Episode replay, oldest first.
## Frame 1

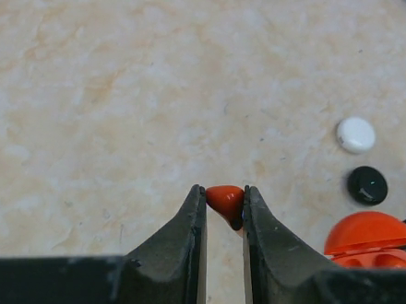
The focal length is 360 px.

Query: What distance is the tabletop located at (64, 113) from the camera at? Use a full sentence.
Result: From where the picture was taken, the tabletop located at (64, 113) is about 40.6 centimeters away.
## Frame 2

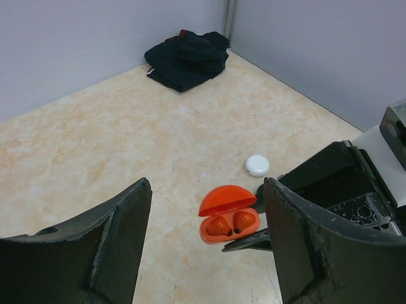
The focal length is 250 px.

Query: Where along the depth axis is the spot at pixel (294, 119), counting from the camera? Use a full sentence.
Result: By my estimate, the spot at pixel (294, 119) is 61.5 centimeters from the camera.
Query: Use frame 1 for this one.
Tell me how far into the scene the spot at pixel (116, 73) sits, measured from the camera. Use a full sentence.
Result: The estimated depth of the spot at pixel (116, 73) from the camera is 43.9 centimeters.
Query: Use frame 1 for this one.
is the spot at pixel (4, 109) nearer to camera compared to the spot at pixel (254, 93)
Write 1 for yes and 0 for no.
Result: 1
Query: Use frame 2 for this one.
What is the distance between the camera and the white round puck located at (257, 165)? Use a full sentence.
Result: The white round puck located at (257, 165) sits 49.7 centimeters from the camera.
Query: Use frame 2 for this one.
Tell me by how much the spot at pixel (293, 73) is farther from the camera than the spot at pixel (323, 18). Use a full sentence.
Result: The range offset of the spot at pixel (293, 73) beyond the spot at pixel (323, 18) is 14.0 centimeters.
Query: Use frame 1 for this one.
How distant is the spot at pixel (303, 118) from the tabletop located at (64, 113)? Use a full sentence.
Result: The Euclidean distance from the tabletop located at (64, 113) to the spot at pixel (303, 118) measures 28.6 centimeters.
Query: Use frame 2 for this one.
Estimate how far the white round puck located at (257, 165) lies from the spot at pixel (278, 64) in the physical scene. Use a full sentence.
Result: The real-world distance between the spot at pixel (278, 64) and the white round puck located at (257, 165) is approximately 42.7 centimeters.
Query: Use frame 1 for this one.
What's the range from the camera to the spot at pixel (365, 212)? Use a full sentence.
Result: From where the picture was taken, the spot at pixel (365, 212) is about 17.4 centimeters away.
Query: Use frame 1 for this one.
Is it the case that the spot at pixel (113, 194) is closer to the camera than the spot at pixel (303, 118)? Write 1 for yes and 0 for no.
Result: 1
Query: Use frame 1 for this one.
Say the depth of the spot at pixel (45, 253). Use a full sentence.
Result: The spot at pixel (45, 253) is at a depth of 34.2 centimeters.
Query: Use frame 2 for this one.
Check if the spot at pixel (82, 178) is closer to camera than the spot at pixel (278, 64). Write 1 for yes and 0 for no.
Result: 1
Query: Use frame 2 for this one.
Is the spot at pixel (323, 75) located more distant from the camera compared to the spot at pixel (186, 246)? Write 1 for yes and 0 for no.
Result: 1
